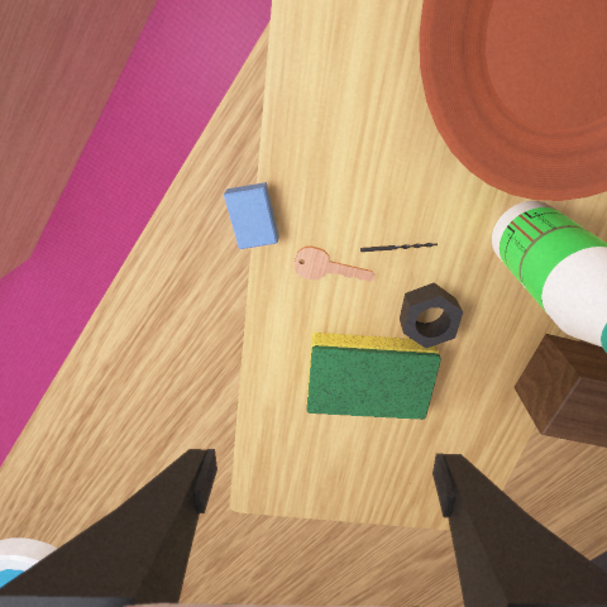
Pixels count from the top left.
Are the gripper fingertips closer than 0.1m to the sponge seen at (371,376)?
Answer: no
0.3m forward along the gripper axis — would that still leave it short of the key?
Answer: no
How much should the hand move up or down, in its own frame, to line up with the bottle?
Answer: Estimate: 0.020m up.
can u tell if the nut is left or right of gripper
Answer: Right for the nut.
